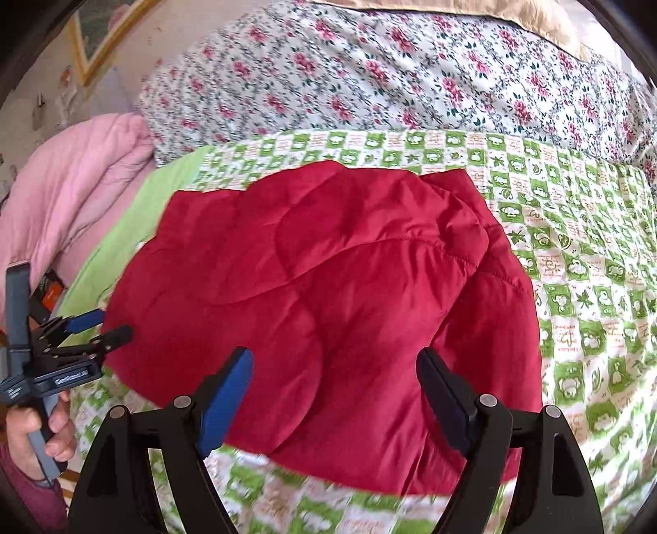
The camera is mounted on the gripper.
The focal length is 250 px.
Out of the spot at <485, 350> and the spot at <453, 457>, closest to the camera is the spot at <453, 457>.
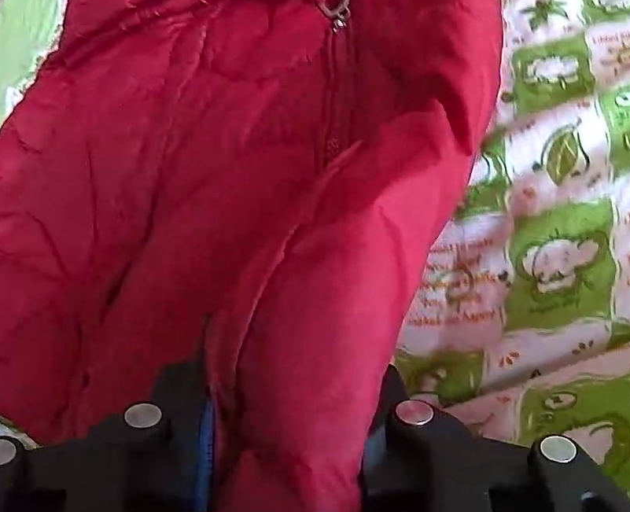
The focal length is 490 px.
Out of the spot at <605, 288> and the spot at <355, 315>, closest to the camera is the spot at <355, 315>.
